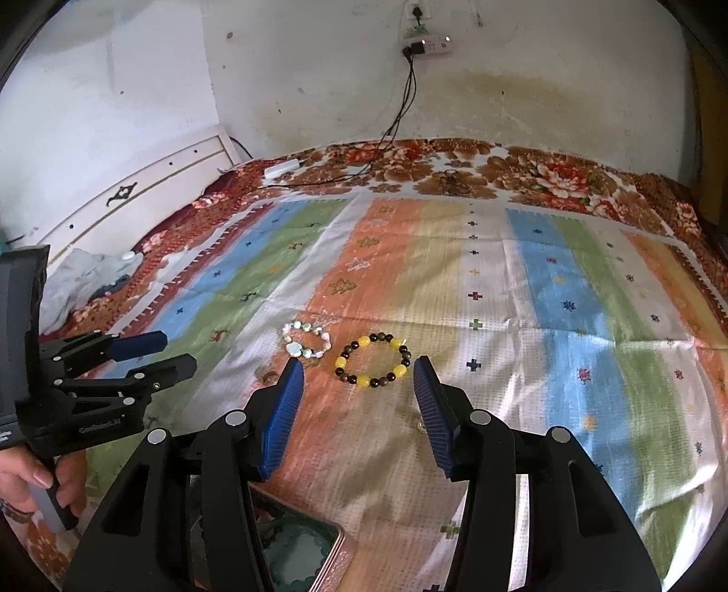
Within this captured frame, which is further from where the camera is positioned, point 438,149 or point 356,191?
point 438,149

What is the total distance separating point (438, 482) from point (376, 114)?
1072mm

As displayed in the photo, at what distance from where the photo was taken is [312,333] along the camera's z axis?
0.352m

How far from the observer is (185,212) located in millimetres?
816

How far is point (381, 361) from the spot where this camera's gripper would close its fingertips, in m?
0.182

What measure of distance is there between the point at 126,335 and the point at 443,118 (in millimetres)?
1093

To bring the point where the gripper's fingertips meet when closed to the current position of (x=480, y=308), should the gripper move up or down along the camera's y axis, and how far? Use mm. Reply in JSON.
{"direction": "up", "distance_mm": 24}

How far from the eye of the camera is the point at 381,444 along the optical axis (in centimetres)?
22.9

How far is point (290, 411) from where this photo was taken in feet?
0.320

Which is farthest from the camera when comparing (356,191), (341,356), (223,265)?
(356,191)

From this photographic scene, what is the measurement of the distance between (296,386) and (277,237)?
52.7 cm

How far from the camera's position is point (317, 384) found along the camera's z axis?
292 millimetres

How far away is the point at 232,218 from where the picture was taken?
72.6cm

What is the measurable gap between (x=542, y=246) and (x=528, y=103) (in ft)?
2.115

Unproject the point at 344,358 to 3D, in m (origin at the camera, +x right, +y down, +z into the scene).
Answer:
(-0.021, 0.067, 0.312)

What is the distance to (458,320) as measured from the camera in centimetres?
33.0

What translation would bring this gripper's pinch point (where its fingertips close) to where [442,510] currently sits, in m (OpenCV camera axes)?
(0.061, 0.130, 0.037)

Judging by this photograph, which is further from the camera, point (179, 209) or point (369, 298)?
point (179, 209)

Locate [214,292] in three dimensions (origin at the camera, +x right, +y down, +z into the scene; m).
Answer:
(-0.266, -0.011, 0.452)

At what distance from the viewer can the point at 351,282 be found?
1.391ft

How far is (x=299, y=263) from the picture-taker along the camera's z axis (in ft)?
1.591

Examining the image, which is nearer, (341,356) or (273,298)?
(341,356)

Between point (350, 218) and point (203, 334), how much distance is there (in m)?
0.391

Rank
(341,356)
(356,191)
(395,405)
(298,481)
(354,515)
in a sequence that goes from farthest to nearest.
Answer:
(356,191)
(341,356)
(395,405)
(298,481)
(354,515)

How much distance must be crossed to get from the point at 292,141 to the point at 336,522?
1.250 meters

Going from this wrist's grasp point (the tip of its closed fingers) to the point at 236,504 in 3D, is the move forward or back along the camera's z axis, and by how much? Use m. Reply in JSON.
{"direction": "back", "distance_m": 0.084}

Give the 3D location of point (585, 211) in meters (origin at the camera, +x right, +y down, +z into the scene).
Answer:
(0.600, -0.236, 0.550)
